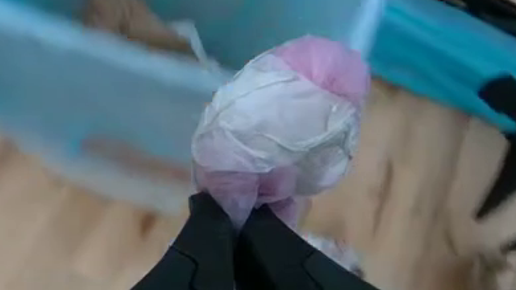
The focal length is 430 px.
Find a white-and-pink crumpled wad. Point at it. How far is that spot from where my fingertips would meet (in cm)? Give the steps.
Where the fingertips would meet: at (234, 218), depth ≈ 11.0 cm
White-and-pink crumpled wad: at (277, 127), depth ≈ 9.6 cm
Ahead = object depth - fingertip depth = 9.6 - 11.0 = -1.4 cm
Right of the fingertips ≈ 0.8 cm
Down from the fingertips ≈ -2.3 cm
Distance = sqrt(ahead^2 + right^2 + down^2) = sqrt((-1.4)^2 + 0.8^2 + (-2.3)^2) = 2.8 cm
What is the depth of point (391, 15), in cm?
46.3
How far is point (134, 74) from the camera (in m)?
0.151
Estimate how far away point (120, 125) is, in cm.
17.6
